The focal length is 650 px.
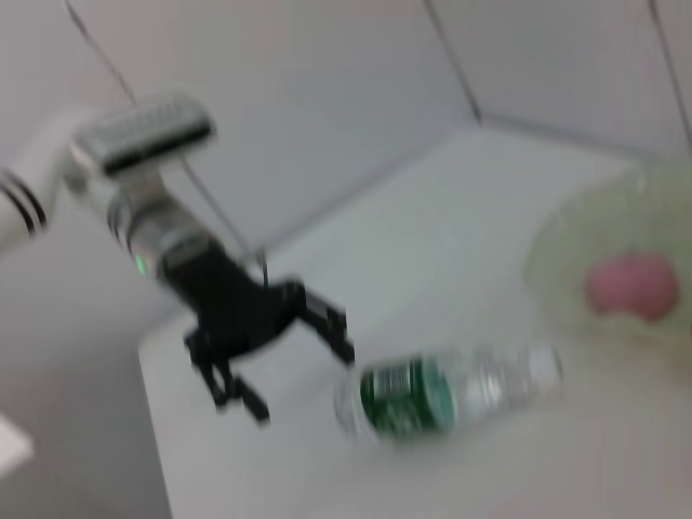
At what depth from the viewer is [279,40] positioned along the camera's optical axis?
0.862 m

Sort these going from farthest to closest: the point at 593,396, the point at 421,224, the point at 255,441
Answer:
1. the point at 421,224
2. the point at 255,441
3. the point at 593,396

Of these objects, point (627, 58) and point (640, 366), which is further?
point (627, 58)

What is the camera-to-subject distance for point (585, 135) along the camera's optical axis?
0.779 m

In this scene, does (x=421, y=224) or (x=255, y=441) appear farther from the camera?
(x=421, y=224)

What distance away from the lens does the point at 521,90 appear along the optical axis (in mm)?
835

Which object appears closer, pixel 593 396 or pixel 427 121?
pixel 593 396

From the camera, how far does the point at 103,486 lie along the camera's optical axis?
102.1cm

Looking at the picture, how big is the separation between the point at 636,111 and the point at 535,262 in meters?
0.233

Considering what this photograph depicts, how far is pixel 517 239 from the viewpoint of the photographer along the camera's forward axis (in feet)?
2.249

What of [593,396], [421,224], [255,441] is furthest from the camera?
[421,224]

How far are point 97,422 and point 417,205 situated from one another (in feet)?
1.865

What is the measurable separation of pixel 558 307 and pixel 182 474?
385 mm

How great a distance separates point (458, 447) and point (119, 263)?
57.5cm

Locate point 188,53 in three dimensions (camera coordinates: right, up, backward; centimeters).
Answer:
(-20.7, 26.2, -83.1)

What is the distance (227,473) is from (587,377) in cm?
32.8

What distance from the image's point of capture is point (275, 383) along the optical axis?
26.80 inches

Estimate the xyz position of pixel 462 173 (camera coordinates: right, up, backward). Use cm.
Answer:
(14.2, 11.4, -85.6)

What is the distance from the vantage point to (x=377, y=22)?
0.896m

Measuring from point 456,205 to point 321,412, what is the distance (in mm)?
320

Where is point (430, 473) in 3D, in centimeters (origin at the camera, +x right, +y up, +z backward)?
(5.9, -16.0, -49.7)

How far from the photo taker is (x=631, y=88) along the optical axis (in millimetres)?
659

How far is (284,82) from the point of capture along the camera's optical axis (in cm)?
88.6
